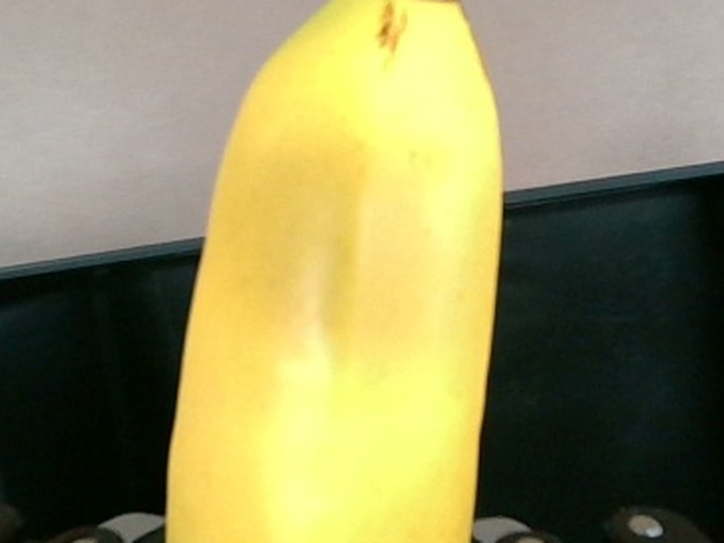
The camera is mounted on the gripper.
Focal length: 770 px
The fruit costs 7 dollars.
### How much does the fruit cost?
The fruit costs 7 dollars.

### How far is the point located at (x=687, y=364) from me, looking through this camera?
0.354 m.

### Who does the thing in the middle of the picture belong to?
Can't tell from the photo.

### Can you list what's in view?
A yellow banana, a black panel-like surface, a pale wall-like background, and parts of what look like gripper fingers at the bottom edge.

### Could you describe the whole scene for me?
A yellow banana stands out in the middle, very close to the camera, with a small brown mark near its top. Behind it is a dark, nearly black surface with a slanted top edge, and above that a plain pale grayish-pink area. Dark and gray parts, probably of the gripper, peek in along the bottom.

